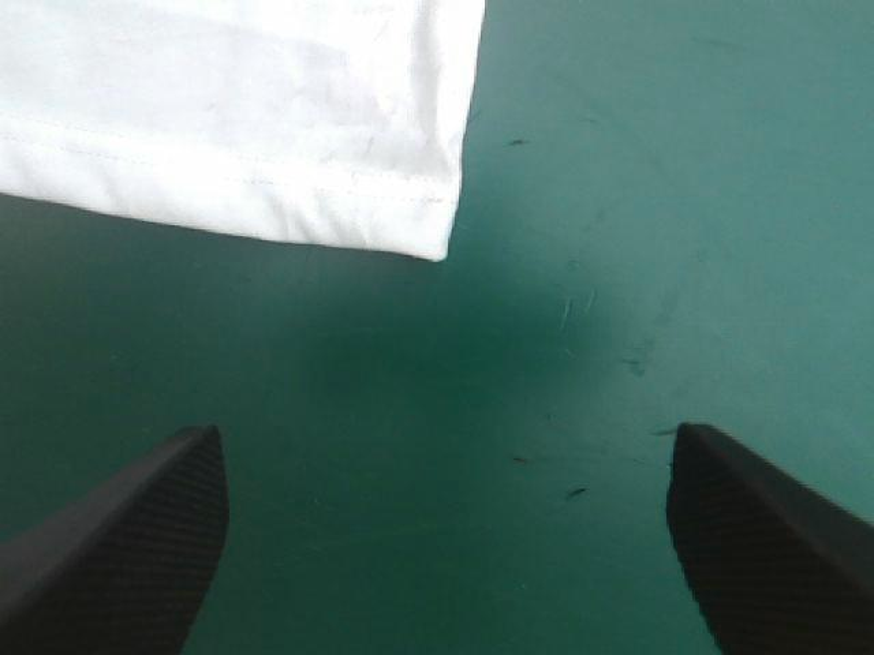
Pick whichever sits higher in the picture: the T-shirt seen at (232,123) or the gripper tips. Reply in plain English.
The T-shirt seen at (232,123) is higher in the picture.

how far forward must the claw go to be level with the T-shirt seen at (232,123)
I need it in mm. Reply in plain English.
Looking down the gripper's axis, the fingertips are behind the T-shirt seen at (232,123) by 80 mm.

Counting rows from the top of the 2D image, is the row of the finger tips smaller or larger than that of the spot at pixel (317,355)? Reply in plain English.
The row number is larger for the finger tips.

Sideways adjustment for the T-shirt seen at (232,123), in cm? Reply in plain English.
With respect to the gripper tips, the lateral displacement of the T-shirt seen at (232,123) is 5.5 cm to the left.

